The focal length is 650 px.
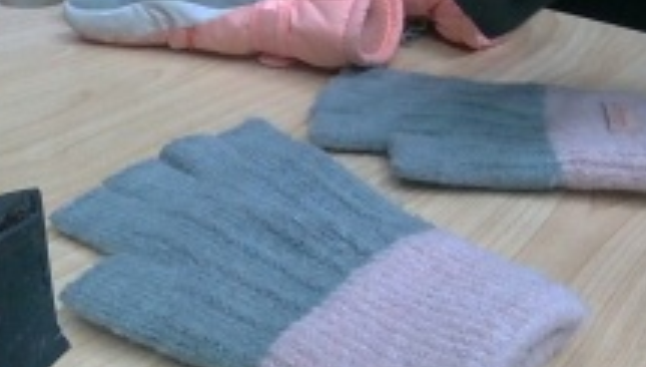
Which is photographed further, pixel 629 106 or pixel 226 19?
pixel 226 19

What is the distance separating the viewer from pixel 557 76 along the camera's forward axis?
14.43 inches

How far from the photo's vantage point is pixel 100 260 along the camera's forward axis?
20.8cm

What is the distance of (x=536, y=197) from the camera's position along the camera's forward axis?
256 millimetres

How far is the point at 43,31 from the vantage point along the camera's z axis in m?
0.394

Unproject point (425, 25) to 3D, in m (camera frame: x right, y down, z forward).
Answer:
(0.064, -0.100, 0.417)

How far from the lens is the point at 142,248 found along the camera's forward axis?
20.3 centimetres

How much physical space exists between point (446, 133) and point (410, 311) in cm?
12.2

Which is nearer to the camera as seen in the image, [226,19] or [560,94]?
[560,94]

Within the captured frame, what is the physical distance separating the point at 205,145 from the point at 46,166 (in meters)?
0.065

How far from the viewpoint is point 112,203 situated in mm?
224

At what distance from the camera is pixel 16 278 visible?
83 mm

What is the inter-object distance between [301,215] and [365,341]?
6.6 centimetres

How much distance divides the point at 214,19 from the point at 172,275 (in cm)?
19.8

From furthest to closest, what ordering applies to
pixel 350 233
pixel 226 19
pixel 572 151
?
1. pixel 226 19
2. pixel 572 151
3. pixel 350 233

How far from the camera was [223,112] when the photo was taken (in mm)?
306

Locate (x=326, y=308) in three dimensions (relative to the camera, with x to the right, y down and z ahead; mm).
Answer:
(1, 33, 172)

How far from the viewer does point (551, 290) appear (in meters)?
0.175

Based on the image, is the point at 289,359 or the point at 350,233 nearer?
the point at 289,359

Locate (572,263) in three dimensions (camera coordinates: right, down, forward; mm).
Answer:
(83, 27, 220)

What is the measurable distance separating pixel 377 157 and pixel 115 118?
0.394 feet

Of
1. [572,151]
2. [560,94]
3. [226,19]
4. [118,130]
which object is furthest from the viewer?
[226,19]
